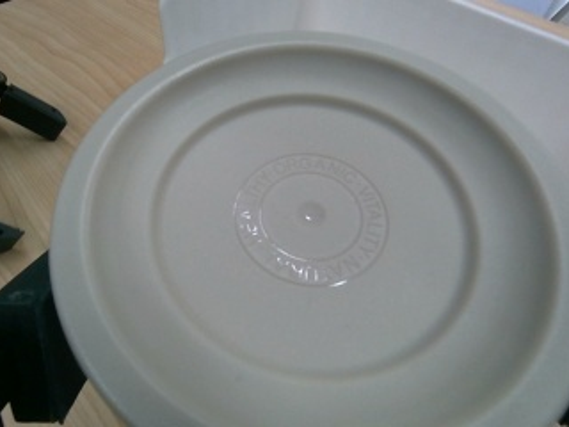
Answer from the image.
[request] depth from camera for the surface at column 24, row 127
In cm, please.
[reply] 27.1 cm from the camera.
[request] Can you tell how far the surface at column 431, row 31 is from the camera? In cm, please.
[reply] I'd estimate 24.0 cm.
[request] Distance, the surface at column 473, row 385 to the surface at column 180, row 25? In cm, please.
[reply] 23.6 cm or so.
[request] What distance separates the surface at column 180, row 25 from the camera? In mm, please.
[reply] 228 mm, roughly.
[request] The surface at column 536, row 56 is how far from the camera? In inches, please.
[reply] Maybe 8.3 in.
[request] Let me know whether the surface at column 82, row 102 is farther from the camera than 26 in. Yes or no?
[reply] No
